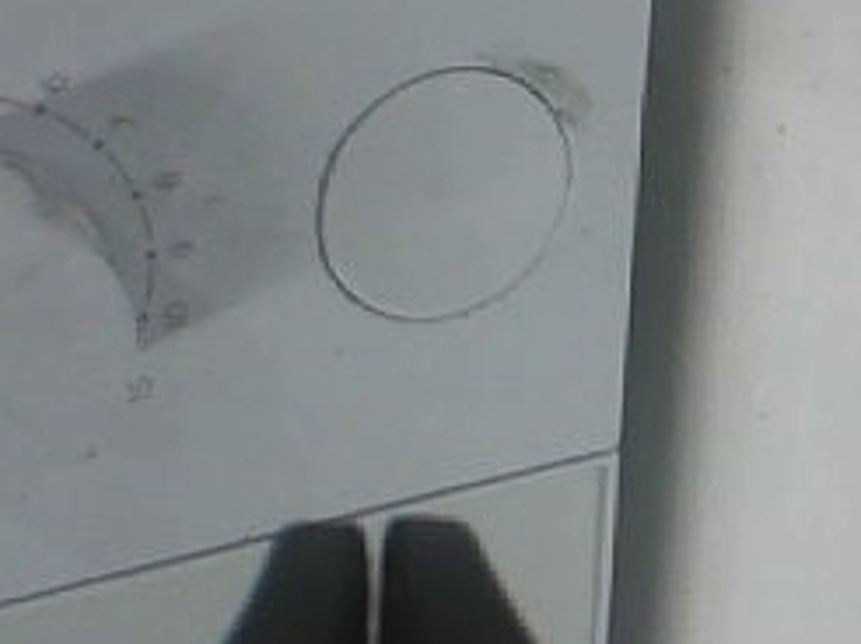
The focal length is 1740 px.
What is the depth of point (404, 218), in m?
0.223
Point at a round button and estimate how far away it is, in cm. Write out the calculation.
Pixel: (442, 190)
Endpoints: (362, 302), (528, 89)
Span in pixels = sqrt((528 - 362)^2 + (302 - 89)^2) = 270 px
Real span: about 3.5 cm
Distance from the camera = focal length * real span / span in pixels = 1740 * 3.5 / 270 = 22.6 cm
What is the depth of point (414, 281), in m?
0.228
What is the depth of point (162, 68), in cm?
20.2
